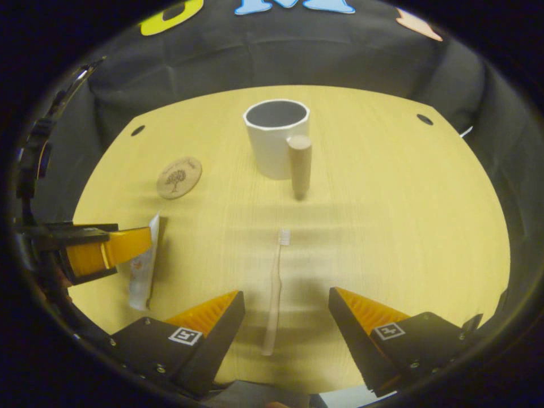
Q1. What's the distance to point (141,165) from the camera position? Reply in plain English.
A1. 33.0 centimeters or so.

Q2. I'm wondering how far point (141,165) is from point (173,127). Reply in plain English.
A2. 14.7 centimeters

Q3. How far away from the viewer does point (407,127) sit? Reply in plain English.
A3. Around 29.7 centimeters.

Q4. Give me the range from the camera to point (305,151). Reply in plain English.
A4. It's 15.7 centimeters away.

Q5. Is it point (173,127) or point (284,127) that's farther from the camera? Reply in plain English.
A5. Point (173,127) is the farther one.

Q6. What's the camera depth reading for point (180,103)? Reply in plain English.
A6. Point (180,103) sits about 47.4 centimeters away.

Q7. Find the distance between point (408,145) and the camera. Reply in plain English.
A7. The depth is 26.9 centimeters.

